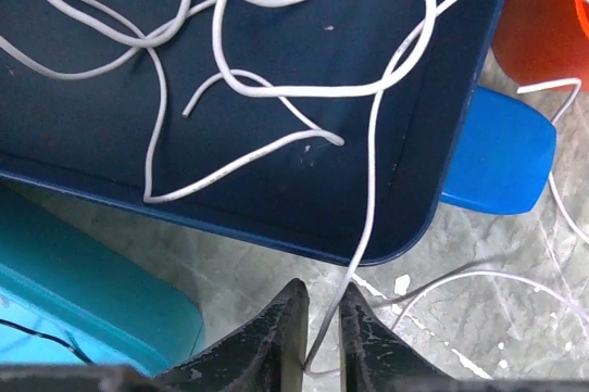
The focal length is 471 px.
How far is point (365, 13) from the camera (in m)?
0.170
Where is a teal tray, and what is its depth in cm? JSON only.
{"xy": [46, 287], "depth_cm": 12.3}
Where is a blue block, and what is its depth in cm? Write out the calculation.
Pixel: (497, 151)
Edges: (485, 213), (520, 102)
Span in the image = sqrt((520 - 485)^2 + (213 - 102)^2) = 116 px
Physical span: about 4.1 cm
Depth = focal length * physical span / span in the image = 471 * 4.1 / 116 = 16.6 cm
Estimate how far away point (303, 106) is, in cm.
17.1
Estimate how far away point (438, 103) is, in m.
0.147
